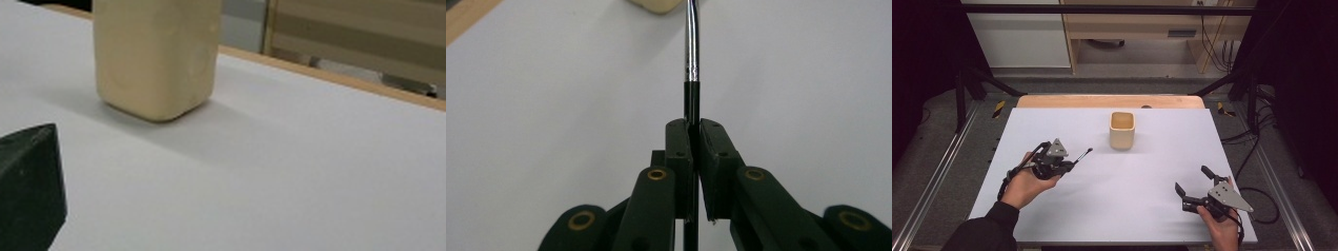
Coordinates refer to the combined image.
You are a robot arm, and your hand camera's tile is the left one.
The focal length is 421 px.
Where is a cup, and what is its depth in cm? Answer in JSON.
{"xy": [157, 41], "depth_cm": 29.7}
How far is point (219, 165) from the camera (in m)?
0.288
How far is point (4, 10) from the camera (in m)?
0.615
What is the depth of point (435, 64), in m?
1.350
